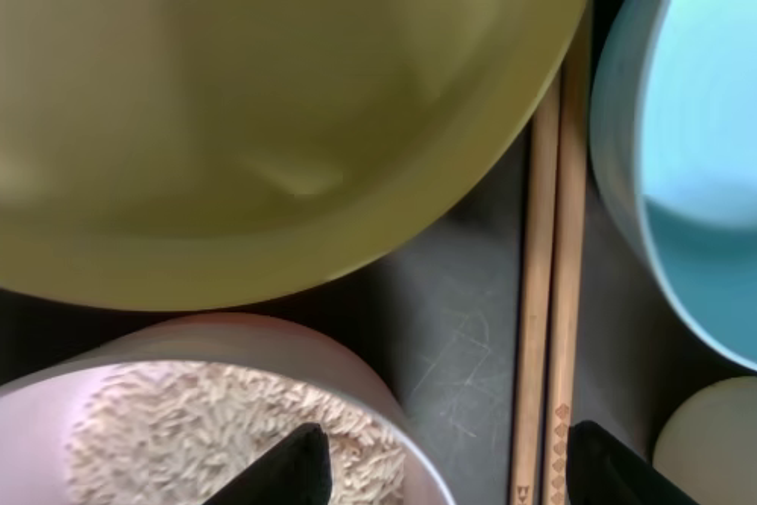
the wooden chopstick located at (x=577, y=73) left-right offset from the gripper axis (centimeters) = right by 3.5
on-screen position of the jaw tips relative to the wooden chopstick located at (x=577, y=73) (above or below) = below
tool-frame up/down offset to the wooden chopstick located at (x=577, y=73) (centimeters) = up by 6.3
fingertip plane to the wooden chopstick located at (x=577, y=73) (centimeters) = 6.4
